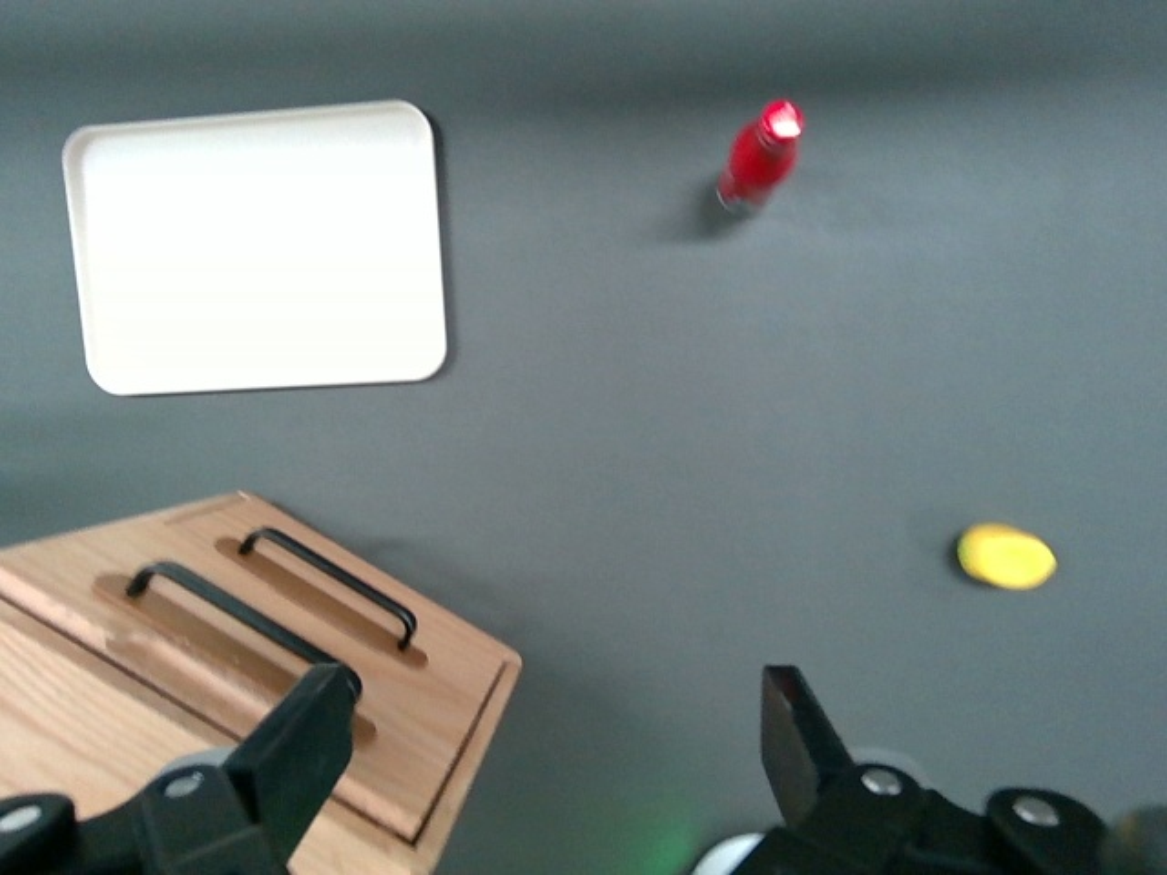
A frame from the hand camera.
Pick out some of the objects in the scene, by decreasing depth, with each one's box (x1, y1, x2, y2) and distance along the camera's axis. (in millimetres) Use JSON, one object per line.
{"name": "white rectangular tray", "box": [64, 100, 447, 396], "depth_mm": 705}
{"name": "yellow lemon", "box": [955, 523, 1058, 591], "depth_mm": 648}
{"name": "red bottle", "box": [717, 100, 804, 213], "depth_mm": 519}
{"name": "wooden box", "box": [0, 494, 522, 875], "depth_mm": 371}

